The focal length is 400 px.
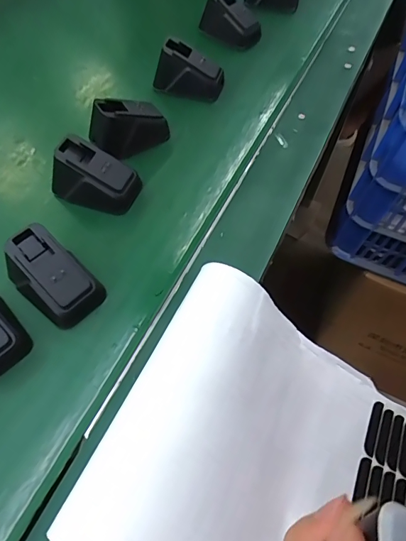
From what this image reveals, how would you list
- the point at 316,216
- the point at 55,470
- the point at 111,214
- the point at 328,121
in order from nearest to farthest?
the point at 55,470 < the point at 111,214 < the point at 328,121 < the point at 316,216

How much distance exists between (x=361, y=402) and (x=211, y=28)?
43.2 centimetres

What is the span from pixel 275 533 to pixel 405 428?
12.6 centimetres

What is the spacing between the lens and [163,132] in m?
0.380

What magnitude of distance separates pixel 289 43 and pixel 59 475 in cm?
50.9

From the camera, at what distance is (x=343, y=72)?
0.448 metres

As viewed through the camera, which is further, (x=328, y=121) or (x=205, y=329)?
(x=328, y=121)

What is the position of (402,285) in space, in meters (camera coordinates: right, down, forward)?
(0.338, 0.026, 0.679)

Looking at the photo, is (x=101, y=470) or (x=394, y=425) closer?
(x=101, y=470)

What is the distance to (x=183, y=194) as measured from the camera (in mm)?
349

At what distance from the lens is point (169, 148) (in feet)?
1.250

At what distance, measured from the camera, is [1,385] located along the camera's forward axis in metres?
0.256

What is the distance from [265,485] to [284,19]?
537mm

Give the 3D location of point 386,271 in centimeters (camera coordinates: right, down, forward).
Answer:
(31.6, 0.2, 69.1)

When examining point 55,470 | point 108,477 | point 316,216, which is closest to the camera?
point 108,477

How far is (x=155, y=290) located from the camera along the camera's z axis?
0.986 ft

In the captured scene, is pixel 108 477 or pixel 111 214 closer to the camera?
pixel 108 477

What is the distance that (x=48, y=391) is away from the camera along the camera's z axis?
255 millimetres

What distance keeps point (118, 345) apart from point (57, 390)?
47 mm

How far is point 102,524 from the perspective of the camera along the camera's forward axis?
186 mm

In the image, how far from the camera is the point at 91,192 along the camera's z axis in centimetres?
32.2

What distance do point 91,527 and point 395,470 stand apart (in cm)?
19.4

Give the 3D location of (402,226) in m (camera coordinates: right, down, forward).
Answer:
(0.305, -0.067, 0.613)
